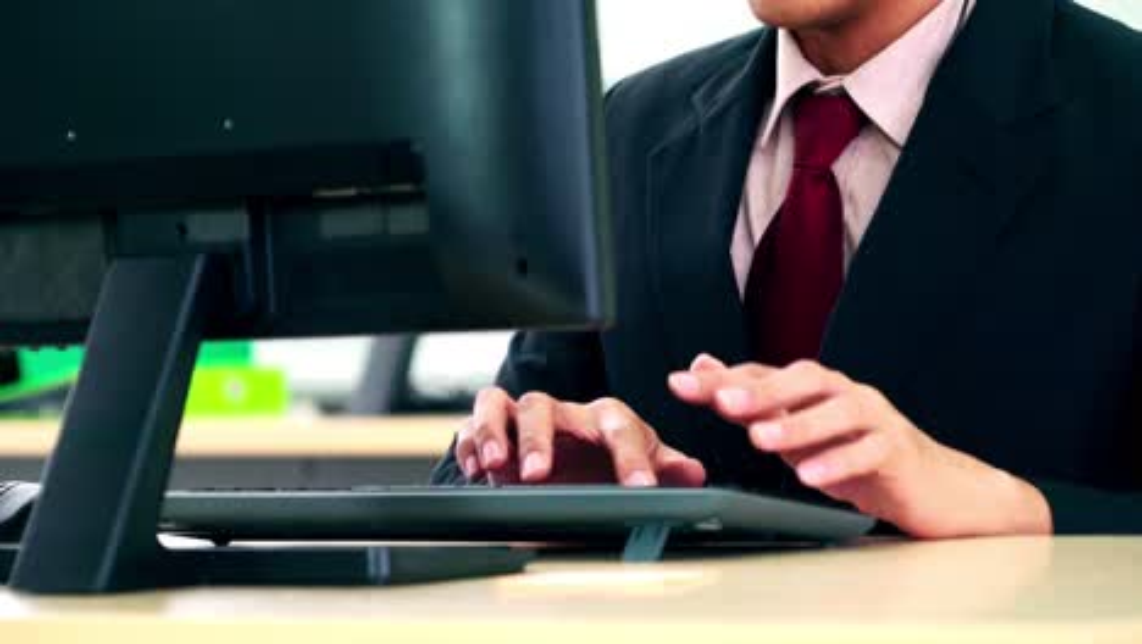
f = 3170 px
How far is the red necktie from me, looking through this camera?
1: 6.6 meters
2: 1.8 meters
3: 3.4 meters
2
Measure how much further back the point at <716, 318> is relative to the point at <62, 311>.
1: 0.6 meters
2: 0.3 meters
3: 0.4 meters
3
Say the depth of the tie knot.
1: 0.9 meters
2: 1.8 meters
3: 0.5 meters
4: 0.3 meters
2
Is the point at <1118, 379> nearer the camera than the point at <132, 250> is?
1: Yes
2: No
2
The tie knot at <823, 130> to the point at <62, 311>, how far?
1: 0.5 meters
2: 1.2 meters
1
